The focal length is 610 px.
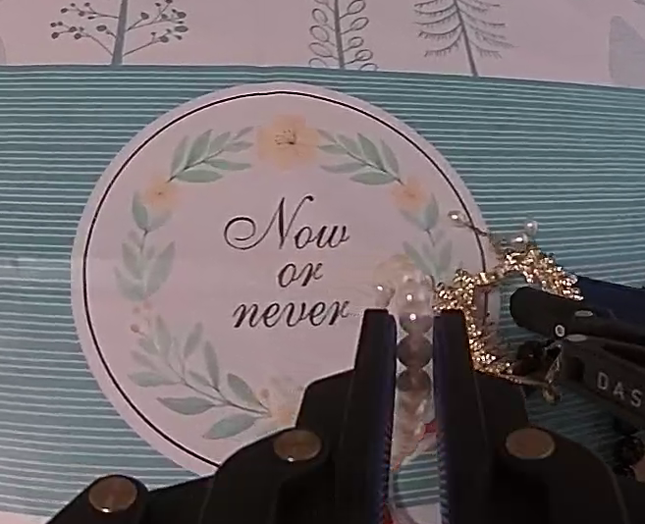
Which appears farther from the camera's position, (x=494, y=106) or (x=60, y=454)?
(x=494, y=106)

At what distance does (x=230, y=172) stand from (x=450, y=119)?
12.6 cm

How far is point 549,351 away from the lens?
27.1cm

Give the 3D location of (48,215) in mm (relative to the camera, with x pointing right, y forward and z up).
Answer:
(-135, 275, 18)

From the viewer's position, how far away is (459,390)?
0.093 meters

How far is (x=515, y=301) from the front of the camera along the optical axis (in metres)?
0.253

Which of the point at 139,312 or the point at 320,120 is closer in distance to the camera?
the point at 139,312

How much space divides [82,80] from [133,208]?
3.28 inches

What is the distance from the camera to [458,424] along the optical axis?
0.085m

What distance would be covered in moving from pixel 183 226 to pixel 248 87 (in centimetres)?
8.7

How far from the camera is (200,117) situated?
305mm

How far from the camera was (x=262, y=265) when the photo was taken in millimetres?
283

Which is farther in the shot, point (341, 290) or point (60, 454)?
point (341, 290)

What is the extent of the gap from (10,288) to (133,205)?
0.074 m

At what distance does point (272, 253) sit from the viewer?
0.285m

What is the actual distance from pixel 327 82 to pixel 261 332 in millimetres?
143

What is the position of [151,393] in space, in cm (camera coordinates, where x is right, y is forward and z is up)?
(-7.6, 25.6, -5.9)

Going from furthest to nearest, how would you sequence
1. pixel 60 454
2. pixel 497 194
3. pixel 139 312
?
1. pixel 497 194
2. pixel 139 312
3. pixel 60 454

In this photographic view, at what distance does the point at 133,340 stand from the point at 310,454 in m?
0.200

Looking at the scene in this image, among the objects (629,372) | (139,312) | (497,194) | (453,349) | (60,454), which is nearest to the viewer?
(453,349)

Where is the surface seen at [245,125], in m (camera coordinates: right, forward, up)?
(-0.041, 0.307, 0.070)

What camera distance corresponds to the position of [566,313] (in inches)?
8.64

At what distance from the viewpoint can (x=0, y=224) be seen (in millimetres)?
270
